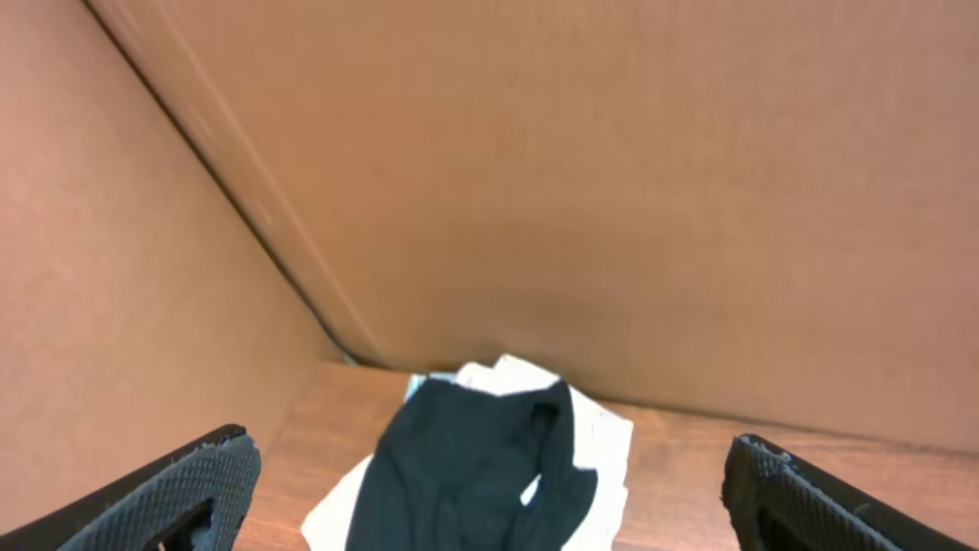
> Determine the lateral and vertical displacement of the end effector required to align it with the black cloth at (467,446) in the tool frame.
2.4 centimeters to the left; 29.9 centimeters down
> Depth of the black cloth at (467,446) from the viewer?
about 49.8 centimeters
